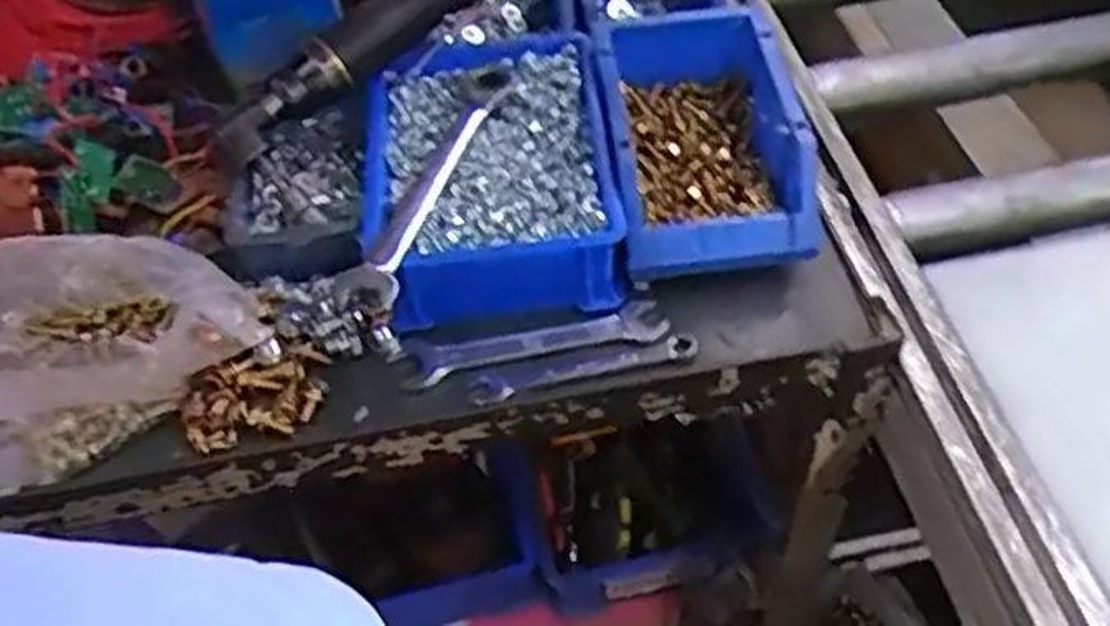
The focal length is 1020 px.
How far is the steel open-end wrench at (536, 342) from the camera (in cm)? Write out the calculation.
Edge pixels: (417, 364), (668, 321)
True span across the line of sight ≈ 14.8 cm
Apparent span = √((668 - 417)² + (364 - 321)²) = 255 px
Distance = focal length × true span / apparent span = 1020 × 14.8 / 255 = 59.2 cm
